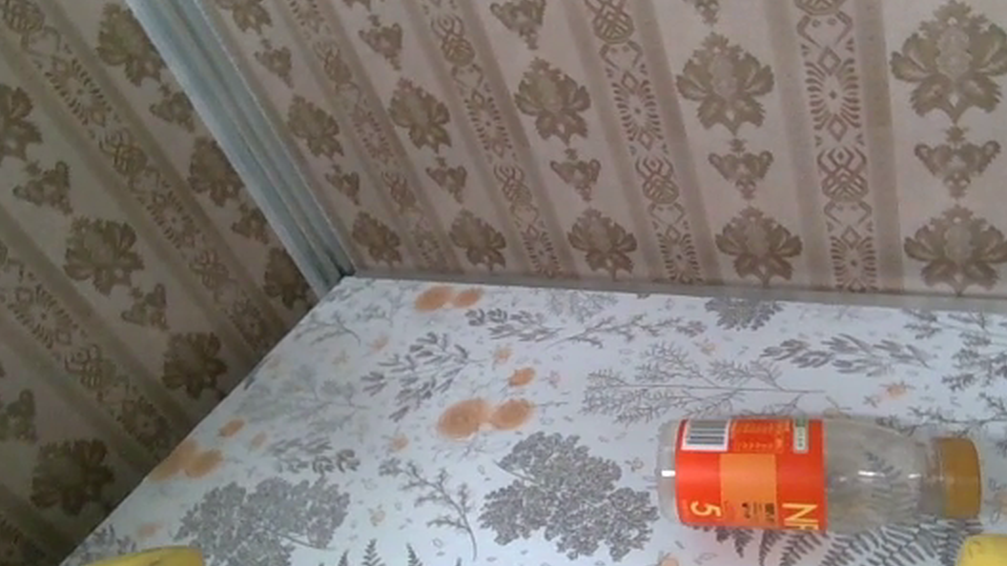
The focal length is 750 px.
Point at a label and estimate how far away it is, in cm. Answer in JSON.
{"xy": [744, 473], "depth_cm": 38.0}
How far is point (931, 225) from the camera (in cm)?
50.5
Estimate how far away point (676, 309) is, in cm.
58.9
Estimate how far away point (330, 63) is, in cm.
66.5
